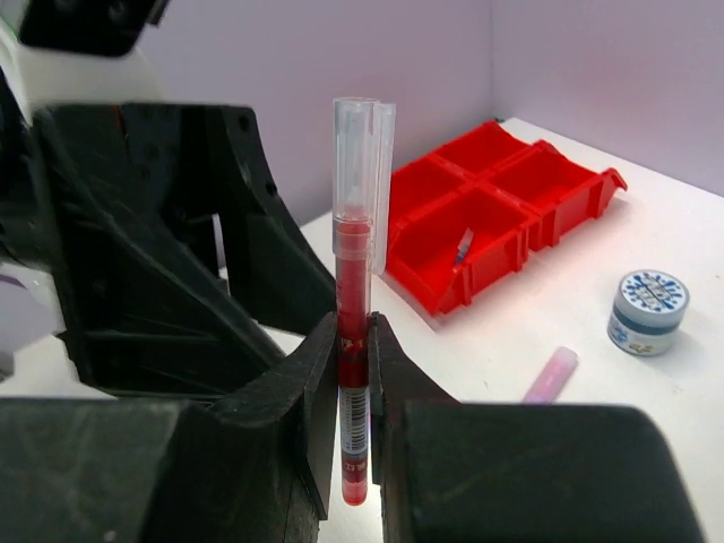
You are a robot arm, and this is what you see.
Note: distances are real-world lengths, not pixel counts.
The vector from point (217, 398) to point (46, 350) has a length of 686 mm.
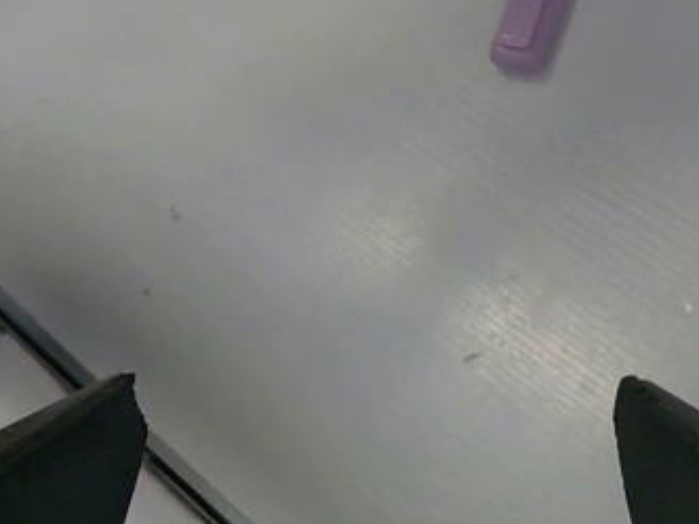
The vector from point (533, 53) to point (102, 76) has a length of 230 mm.
